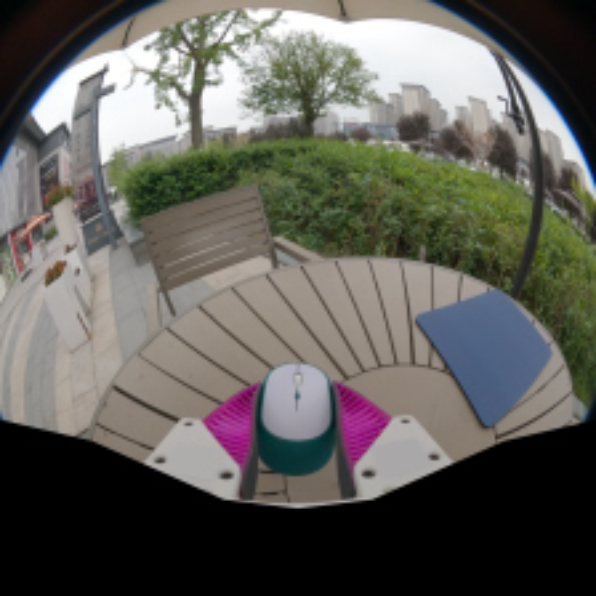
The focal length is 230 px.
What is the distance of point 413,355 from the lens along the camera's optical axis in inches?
10.54

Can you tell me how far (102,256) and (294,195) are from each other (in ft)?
11.524

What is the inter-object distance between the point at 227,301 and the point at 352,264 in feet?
0.828

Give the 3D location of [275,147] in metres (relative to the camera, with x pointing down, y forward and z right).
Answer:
(-2.211, 2.920, -0.340)

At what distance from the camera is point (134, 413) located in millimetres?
210

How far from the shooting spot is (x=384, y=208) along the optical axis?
1.557 meters

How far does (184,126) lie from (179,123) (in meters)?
0.151

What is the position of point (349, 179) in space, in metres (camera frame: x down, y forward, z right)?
(-0.999, 1.767, 0.437)

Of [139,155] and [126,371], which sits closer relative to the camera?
[126,371]

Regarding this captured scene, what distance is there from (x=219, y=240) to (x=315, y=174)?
5.836 feet

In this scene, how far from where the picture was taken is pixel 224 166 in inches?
107.45

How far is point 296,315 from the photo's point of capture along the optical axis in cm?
34.9

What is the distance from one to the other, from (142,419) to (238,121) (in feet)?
18.641

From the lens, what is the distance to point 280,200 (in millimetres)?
2103

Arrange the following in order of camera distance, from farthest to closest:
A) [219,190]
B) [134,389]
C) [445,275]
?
[219,190]
[445,275]
[134,389]

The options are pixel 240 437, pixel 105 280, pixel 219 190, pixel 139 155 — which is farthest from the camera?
pixel 139 155

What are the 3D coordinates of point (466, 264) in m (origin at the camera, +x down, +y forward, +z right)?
(-0.200, 1.144, 1.036)

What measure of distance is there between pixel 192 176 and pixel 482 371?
127.44 inches

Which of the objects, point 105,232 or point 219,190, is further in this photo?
point 105,232

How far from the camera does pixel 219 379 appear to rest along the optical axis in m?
0.262

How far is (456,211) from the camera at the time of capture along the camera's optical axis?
1.128 metres

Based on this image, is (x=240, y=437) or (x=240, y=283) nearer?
(x=240, y=437)

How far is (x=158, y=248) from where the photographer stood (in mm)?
701
